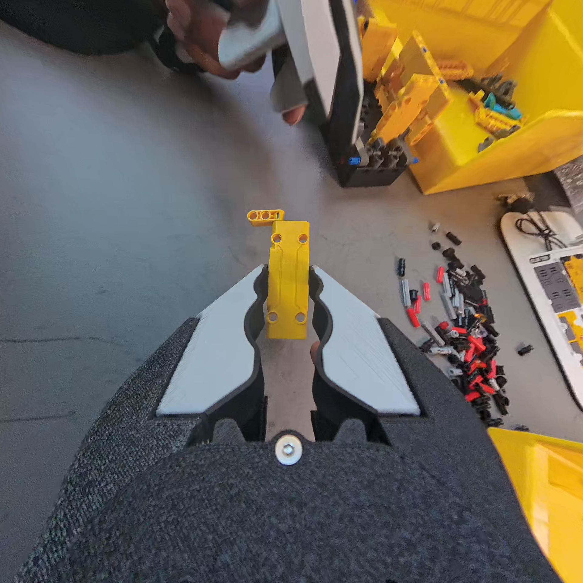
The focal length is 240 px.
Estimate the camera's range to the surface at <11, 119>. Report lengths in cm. It's roughly 15.1 cm from the lens.
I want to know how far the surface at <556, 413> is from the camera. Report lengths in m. About 0.224 m from the camera.
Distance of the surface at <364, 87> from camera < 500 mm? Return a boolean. true
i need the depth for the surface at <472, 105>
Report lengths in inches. The camera is 12.9 in from the surface at <472, 105>.
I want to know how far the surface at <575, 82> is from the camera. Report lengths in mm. I'd estimate 310 mm.
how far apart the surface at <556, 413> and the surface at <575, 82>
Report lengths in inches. About 15.9 in.
